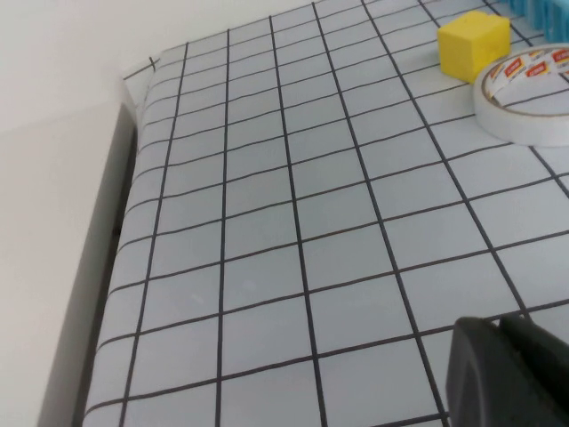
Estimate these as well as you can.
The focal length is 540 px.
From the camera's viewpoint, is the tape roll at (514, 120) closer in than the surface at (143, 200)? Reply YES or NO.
YES

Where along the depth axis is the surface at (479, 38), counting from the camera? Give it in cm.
38cm

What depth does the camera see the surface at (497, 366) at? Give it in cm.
9cm

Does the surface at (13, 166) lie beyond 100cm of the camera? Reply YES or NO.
NO

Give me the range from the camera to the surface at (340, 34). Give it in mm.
545mm

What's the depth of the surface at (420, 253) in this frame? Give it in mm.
294mm

